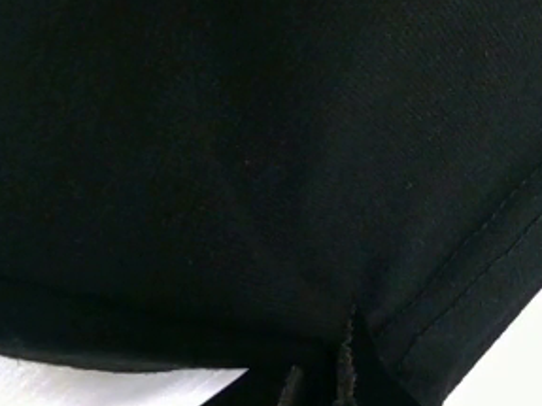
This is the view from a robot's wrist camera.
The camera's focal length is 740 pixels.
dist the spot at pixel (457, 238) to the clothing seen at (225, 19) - 7.2 centimetres
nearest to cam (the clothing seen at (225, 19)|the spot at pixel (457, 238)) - The clothing seen at (225, 19)
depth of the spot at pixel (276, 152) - 12.8 centimetres
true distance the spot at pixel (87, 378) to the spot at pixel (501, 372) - 10.7 centimetres
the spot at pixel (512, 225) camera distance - 15.6 centimetres
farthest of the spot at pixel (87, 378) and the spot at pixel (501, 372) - The spot at pixel (501, 372)
